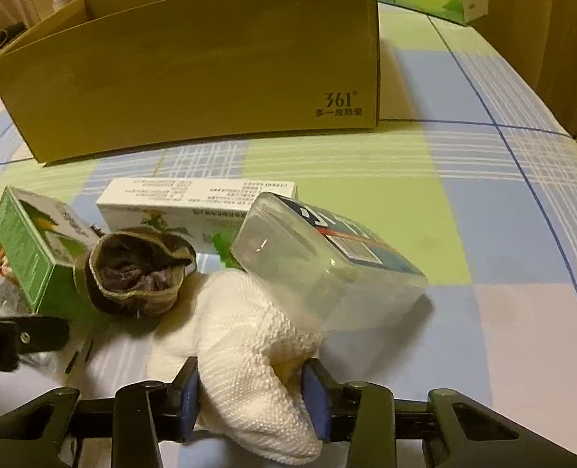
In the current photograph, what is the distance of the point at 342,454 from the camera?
141 millimetres

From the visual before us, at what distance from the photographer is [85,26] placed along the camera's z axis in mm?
239

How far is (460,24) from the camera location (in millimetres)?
501

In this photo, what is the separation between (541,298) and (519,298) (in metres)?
0.016

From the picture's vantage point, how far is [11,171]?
355 millimetres

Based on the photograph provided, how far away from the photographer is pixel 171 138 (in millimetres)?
326

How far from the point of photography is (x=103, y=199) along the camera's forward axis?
0.760 ft

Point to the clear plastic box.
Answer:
[333, 272]

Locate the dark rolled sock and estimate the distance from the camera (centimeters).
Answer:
[138, 278], 17.7 centimeters

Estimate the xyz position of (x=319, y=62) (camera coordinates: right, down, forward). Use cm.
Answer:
(2.5, -12.6, 27.1)

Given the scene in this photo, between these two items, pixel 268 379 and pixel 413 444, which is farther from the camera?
pixel 413 444

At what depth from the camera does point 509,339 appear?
0.179 metres

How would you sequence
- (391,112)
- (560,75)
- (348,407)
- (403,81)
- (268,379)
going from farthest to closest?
(560,75)
(403,81)
(391,112)
(268,379)
(348,407)

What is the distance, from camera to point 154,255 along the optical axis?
7.15 inches

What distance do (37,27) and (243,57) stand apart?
253 millimetres

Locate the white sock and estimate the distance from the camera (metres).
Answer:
(254, 357), 0.117 metres

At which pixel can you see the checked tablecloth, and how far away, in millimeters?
(492, 246), 223 millimeters

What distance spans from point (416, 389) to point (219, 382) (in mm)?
102

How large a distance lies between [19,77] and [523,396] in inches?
16.66

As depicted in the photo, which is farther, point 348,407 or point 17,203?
point 17,203

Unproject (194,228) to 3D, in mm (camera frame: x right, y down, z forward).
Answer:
(-54, -4, 226)
